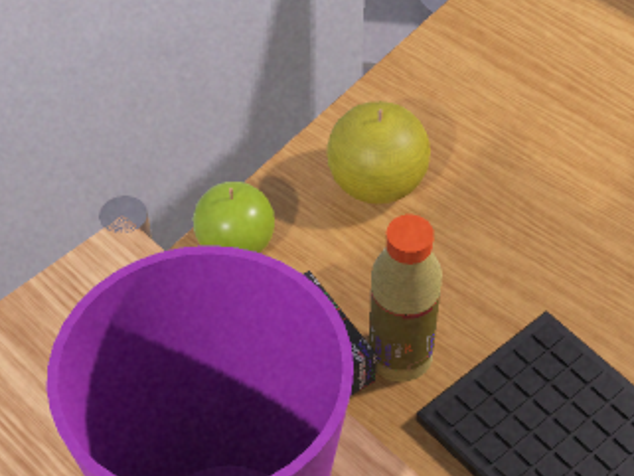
(1) Estimate how far the bottle at <405, 301> lies from the cup at <206, 417> in the physical scene. Answer in cm.
Solution: Roughly 43.2 centimeters.
(2) depth of the cup at <206, 417>
Answer in cm.
Solution: About 45.1 centimeters.
(3) the surface at <289, 234> further than 200 centimeters from cam
Reply YES or NO.
Solution: NO
(4) How far do you reckon the surface at <289, 234> is from the surface at <251, 269>? Answer in cm.
Solution: Roughly 63.5 centimeters in a straight line.
(5) Need depth of the bottle at <405, 301> from the camera. Answer in cm.
Solution: Depth: 87.2 centimeters.
